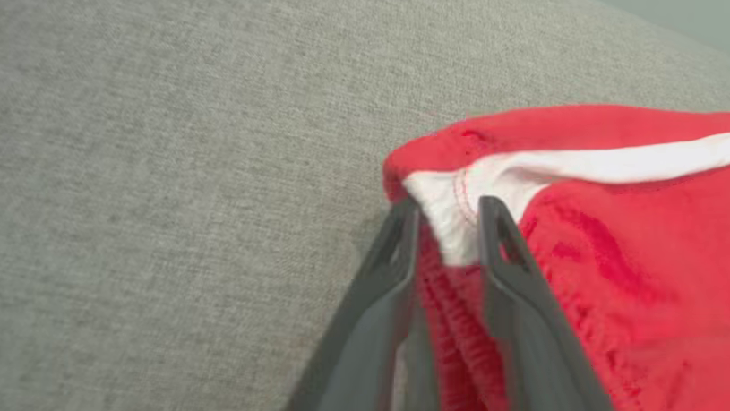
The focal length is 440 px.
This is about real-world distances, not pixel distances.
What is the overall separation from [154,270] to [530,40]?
18.9 centimetres

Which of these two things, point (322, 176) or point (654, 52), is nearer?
point (322, 176)

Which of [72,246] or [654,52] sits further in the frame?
[654,52]

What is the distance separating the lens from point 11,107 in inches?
5.28

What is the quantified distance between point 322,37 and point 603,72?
143 millimetres

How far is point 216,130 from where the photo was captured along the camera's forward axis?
14.3 centimetres

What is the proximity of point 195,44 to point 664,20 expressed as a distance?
660 mm

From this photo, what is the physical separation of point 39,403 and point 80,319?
1.9 centimetres

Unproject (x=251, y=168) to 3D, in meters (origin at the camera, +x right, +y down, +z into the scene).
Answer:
(-0.034, -0.011, 0.139)

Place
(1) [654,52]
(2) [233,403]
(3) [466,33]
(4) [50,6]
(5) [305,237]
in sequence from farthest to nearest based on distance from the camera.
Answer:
(1) [654,52], (3) [466,33], (4) [50,6], (5) [305,237], (2) [233,403]

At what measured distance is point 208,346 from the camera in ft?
0.377

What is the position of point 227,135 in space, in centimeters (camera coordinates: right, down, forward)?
(-4.2, -2.2, 14.3)

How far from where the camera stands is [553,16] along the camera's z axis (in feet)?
0.752

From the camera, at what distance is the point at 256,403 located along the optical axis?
0.111 meters

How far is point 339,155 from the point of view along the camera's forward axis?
147 mm

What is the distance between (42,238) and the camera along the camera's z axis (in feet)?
0.392

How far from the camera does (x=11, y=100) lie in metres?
0.135

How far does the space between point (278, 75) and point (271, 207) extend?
0.052m

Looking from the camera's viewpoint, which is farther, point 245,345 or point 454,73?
point 454,73

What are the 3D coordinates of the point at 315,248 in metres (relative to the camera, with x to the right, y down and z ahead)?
(-0.014, 0.012, 0.131)

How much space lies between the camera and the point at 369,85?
0.164 meters

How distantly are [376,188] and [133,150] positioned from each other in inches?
2.78

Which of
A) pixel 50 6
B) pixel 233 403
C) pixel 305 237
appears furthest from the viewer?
pixel 50 6
